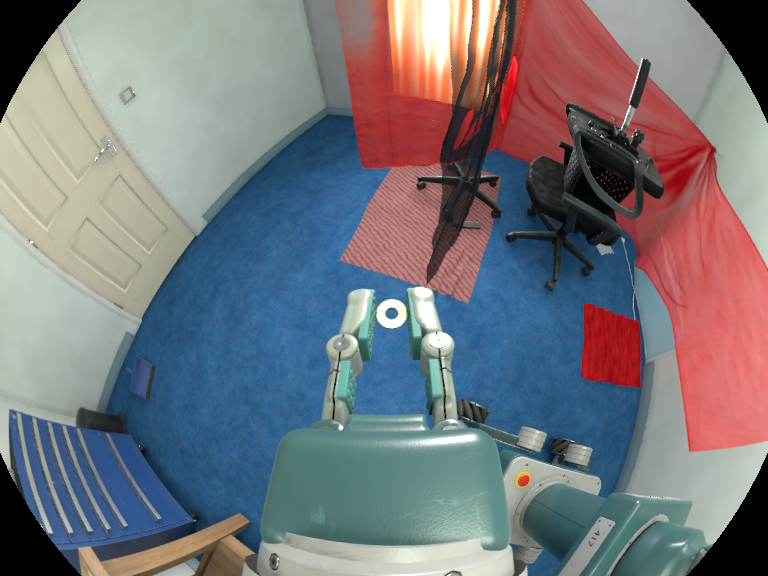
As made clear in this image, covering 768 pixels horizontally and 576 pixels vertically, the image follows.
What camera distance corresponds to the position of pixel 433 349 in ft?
0.293

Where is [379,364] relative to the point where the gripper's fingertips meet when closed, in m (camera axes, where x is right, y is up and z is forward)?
(-0.023, -0.322, 0.947)

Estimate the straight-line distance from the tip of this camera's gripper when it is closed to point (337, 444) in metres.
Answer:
0.074

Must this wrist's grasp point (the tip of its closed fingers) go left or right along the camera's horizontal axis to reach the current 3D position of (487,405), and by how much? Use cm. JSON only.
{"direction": "right", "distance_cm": 44.4}

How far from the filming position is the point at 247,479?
827mm

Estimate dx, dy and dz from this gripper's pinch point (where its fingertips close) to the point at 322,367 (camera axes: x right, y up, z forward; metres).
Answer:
(-0.281, -0.346, 0.955)

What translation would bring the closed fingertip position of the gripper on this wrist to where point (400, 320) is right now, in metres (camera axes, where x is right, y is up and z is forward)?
(0.005, -0.004, 0.010)

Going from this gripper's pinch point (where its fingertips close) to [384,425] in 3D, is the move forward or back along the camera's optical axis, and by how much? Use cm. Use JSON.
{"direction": "back", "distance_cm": 6.1}

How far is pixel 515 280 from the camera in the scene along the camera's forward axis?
3.932ft

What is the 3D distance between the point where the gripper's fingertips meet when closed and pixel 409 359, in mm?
1000

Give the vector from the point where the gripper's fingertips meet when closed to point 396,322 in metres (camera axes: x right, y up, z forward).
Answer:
(0.003, -0.005, 0.009)

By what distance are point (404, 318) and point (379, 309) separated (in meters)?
0.014

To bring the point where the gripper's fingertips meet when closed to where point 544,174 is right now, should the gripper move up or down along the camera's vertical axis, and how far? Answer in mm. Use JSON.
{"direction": "up", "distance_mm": 558}

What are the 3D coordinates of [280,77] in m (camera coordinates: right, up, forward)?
(-0.870, 1.770, 1.467)

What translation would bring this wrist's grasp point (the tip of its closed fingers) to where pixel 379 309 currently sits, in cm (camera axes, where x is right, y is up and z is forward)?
(-0.6, 0.1, 1.3)

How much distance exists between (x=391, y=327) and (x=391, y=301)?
1.5 centimetres

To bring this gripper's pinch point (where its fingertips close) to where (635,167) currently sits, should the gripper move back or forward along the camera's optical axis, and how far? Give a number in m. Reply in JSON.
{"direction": "forward", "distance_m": 0.368}

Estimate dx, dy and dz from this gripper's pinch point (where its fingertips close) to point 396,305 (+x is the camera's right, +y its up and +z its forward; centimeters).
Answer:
(0.3, 0.4, 1.3)

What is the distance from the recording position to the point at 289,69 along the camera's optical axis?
1484 millimetres

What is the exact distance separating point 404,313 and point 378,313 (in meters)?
0.014
